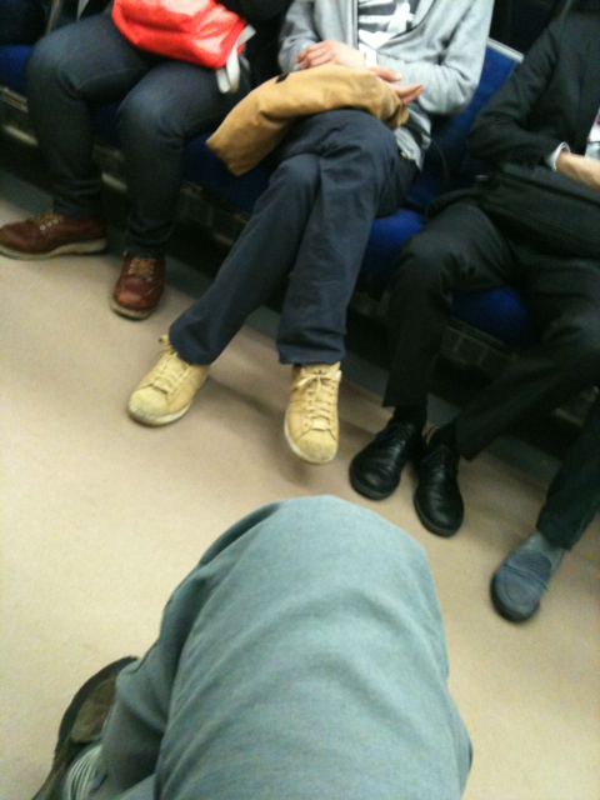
Operator: From the camera, how far is the black trousers near (304, 239)? Reply in plain English.
Robot: The range from the camera to the black trousers near (304, 239) is 124 cm.
Operator: Depth to the yellow sneaker near (314, 413), please. Reply in plain English.
Robot: Seen from the camera, the yellow sneaker near (314, 413) lies at a depth of 125 cm.
Operator: Compute the depth of the gray sneaker near (521, 583) in camera coordinates. Reply in plain English.
Robot: The estimated depth of the gray sneaker near (521, 583) from the camera is 124 cm.
Operator: Depth to the black dress shoe near (439, 490), please. Reply in plain English.
Robot: The photo places the black dress shoe near (439, 490) at a depth of 132 cm.
